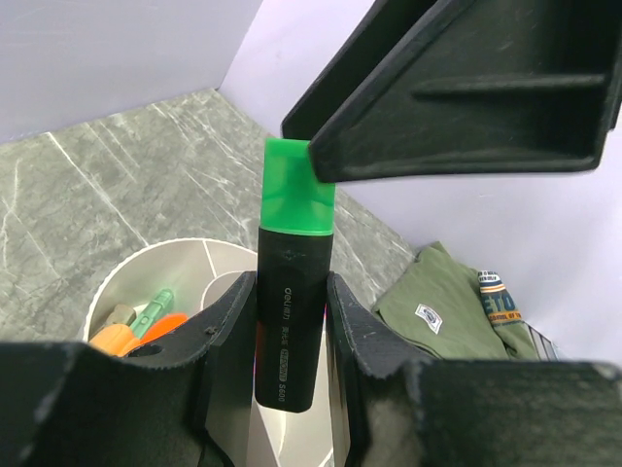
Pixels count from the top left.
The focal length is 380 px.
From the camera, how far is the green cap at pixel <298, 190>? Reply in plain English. Maybe 0.125 m.
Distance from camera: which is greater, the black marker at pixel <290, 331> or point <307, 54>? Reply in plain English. Point <307, 54>, by depth.
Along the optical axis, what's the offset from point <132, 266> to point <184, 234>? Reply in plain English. It's 0.161 m farther away.
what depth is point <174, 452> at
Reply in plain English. 0.062 m from the camera.
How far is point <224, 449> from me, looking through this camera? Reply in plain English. Maybe 0.084 m.
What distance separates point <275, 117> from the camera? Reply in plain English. The depth is 0.664 m.
